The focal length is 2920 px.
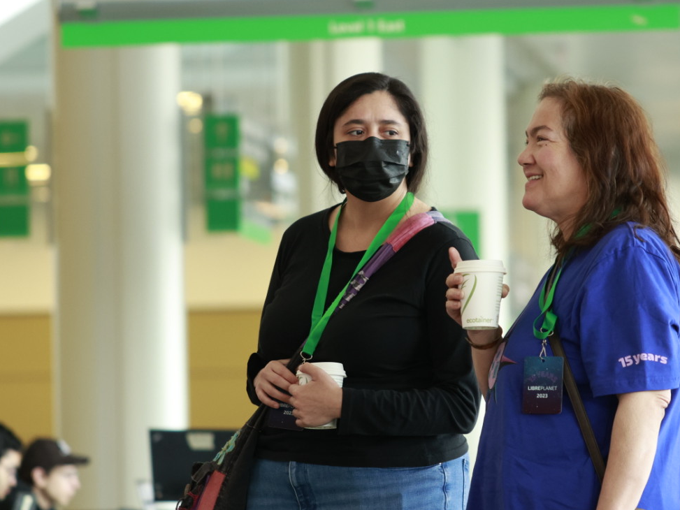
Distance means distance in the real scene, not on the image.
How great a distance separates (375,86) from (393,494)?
29.9 inches

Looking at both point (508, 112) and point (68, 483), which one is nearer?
point (68, 483)

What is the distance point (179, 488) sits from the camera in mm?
9367

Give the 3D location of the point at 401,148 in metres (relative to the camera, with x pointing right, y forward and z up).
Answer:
(0.10, 4.89, 0.18)

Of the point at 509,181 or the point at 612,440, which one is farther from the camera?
the point at 509,181

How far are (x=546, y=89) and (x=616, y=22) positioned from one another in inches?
229

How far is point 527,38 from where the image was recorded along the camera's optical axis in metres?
23.1

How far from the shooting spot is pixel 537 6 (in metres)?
10.5

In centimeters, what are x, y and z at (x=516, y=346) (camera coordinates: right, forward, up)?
(27, 445, -14)

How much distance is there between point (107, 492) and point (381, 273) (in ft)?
32.4

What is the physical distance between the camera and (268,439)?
15.6 ft

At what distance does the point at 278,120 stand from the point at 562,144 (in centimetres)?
2058

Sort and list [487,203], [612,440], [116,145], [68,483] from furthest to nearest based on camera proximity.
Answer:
1. [487,203]
2. [116,145]
3. [68,483]
4. [612,440]

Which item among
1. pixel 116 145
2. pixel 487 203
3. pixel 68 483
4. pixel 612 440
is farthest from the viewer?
pixel 487 203

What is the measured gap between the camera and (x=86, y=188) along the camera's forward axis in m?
14.5

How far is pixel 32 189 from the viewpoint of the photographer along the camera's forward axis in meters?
26.2

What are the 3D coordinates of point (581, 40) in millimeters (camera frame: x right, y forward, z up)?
(1983, 23905, 1757)

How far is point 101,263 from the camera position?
14545mm

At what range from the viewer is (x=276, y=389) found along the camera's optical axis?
4627 mm

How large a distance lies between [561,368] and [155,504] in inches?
296

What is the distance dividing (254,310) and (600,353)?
27133mm

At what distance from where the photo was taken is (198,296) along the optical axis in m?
31.0

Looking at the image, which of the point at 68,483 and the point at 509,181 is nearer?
the point at 68,483
